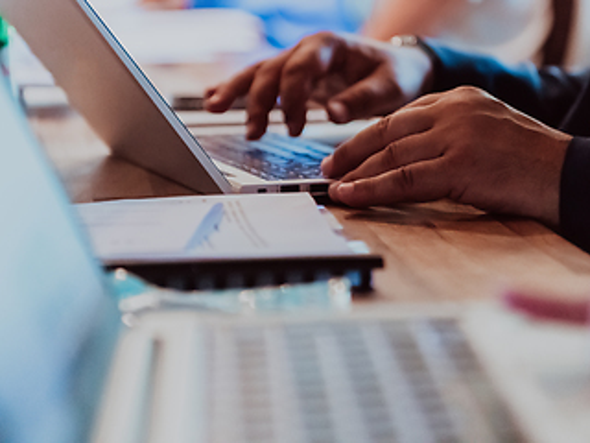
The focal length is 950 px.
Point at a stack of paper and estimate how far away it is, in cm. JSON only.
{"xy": [211, 227], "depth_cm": 73.8}
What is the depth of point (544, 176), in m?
0.879
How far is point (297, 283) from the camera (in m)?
0.671
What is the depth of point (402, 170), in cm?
89.8
